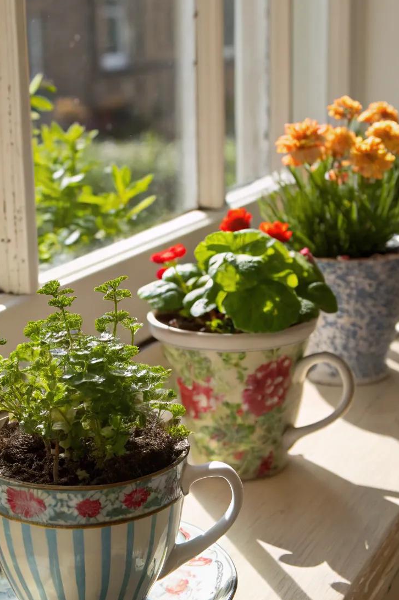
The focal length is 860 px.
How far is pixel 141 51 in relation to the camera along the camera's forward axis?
1232mm

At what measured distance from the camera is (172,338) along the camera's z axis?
802mm

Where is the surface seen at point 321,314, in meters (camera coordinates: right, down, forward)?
(0.15, 0.02, 1.07)

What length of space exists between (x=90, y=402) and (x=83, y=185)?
667mm

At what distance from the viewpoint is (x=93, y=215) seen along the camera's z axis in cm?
112

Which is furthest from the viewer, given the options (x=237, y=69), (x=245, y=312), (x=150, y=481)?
(x=237, y=69)

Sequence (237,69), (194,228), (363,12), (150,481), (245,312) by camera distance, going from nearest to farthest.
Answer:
(150,481), (245,312), (194,228), (237,69), (363,12)

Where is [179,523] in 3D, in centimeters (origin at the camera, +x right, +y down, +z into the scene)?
(-1, 15, 57)

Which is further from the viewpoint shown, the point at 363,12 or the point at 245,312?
the point at 363,12

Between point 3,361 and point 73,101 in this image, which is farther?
point 73,101

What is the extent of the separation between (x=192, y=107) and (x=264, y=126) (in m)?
0.28

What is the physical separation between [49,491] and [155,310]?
0.36 m

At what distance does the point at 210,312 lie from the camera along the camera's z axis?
0.84m

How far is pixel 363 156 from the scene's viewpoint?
102 centimetres

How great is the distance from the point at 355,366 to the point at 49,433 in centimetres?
63

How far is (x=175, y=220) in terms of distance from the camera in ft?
3.95

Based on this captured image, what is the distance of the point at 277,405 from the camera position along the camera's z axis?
82 cm

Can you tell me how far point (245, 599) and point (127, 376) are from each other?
0.23 metres

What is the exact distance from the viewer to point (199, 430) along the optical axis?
825mm

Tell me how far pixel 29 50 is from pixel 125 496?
1.97ft

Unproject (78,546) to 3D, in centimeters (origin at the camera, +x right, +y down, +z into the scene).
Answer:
(-7, 15, 51)

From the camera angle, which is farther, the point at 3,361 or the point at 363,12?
the point at 363,12

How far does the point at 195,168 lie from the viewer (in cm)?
122
